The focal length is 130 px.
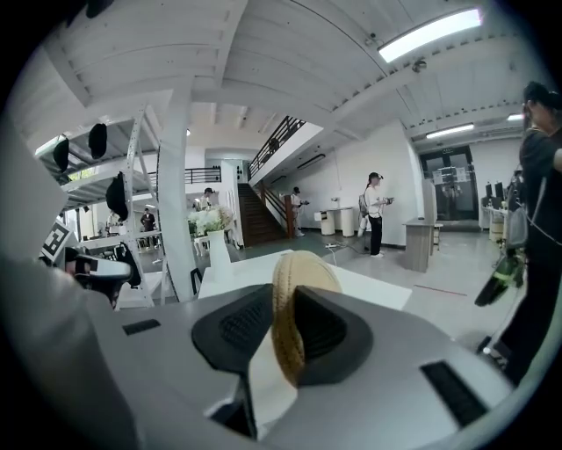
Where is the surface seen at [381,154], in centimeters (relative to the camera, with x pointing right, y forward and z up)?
(215.8, 240.4, 150.2)

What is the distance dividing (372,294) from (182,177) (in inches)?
64.55

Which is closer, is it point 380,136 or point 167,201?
point 167,201

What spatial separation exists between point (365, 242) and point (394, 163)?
184.6cm

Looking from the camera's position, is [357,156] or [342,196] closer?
[357,156]

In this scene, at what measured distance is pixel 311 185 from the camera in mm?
4351

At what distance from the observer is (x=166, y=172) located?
3.089 ft

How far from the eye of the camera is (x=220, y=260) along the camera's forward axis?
542 mm

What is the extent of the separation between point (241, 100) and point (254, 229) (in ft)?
10.39

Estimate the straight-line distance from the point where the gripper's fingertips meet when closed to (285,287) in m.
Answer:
0.008

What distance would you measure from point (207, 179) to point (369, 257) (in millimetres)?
7049

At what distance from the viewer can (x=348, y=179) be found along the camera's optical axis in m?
3.23

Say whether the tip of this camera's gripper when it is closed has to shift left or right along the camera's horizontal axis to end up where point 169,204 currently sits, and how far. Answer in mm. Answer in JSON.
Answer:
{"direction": "left", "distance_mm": 1031}

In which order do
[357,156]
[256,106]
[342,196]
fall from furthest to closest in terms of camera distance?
[342,196], [357,156], [256,106]

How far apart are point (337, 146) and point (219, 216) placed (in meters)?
3.90

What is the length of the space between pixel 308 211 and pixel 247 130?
17.737 feet

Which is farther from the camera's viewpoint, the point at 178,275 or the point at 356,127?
the point at 356,127

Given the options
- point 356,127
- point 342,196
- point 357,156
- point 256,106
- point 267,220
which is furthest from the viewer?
point 267,220

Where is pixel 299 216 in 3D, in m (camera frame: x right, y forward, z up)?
(0.430, 4.112, 0.143)

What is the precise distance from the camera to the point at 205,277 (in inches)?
23.26

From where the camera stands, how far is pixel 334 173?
356.2cm

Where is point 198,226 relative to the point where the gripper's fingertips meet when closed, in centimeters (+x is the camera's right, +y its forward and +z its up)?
(-34.2, 36.8, 3.3)

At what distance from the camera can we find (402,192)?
218.3 centimetres

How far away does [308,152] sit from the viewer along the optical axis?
3705 mm

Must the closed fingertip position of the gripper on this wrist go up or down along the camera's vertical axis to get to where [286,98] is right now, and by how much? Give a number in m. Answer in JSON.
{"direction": "up", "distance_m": 1.899}

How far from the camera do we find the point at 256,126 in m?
5.78

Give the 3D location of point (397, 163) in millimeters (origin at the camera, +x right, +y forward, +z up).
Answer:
(2356, 2168, 1205)
